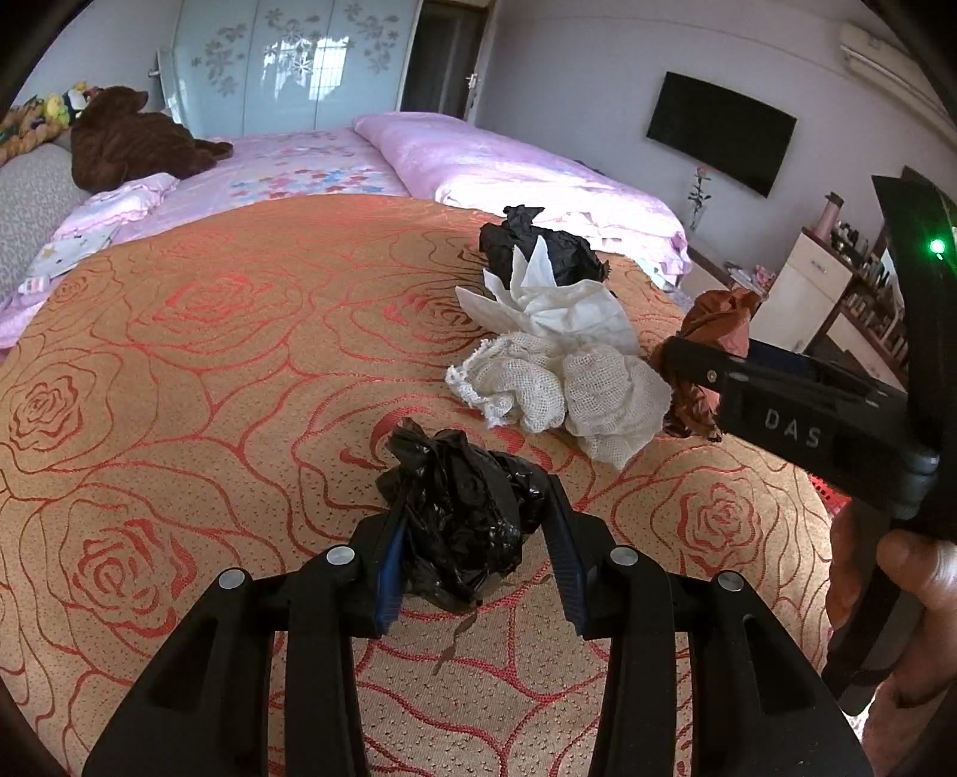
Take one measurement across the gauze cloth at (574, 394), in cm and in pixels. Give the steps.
Physical size ≈ 8.9 cm
Edge pixels: (467, 359), (662, 423)
Apparent size = √((662 − 467)² + (423 − 359)²) = 205 px
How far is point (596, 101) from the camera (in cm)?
201.9
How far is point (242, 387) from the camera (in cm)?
14.5
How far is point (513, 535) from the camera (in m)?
0.095
